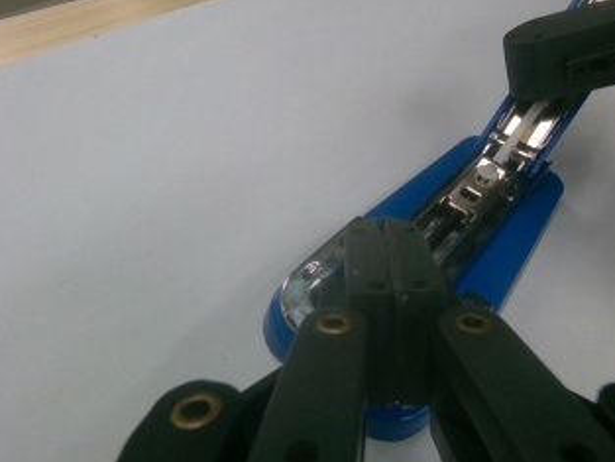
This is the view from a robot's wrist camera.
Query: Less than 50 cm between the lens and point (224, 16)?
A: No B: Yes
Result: B
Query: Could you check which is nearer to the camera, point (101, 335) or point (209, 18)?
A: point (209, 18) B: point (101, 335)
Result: B
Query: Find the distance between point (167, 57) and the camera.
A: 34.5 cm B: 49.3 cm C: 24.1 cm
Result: C
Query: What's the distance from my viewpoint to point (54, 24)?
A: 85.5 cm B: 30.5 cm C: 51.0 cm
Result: B
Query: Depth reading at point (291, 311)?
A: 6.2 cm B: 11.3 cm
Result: B
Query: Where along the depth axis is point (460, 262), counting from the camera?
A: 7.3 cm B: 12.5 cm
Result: B
